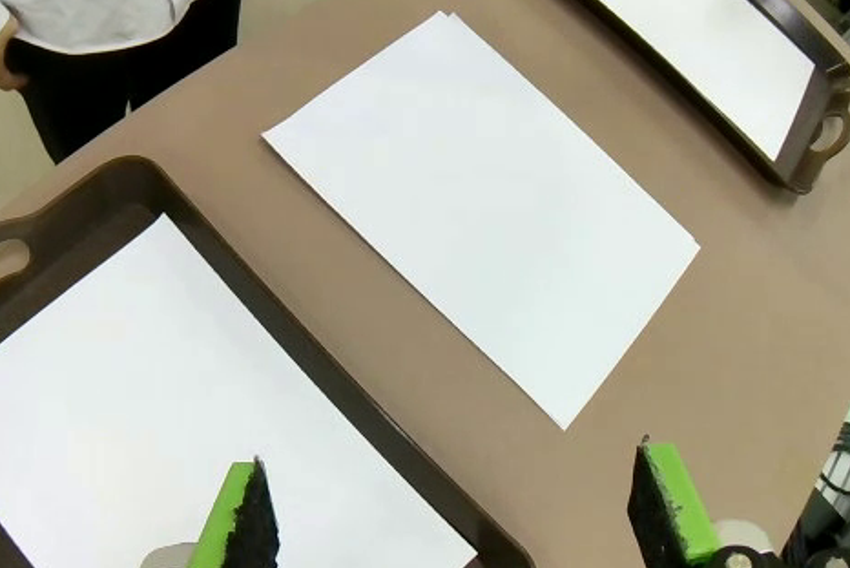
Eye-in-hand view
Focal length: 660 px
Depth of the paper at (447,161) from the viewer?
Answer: 19.6 in.
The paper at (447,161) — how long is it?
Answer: 11.8 in.
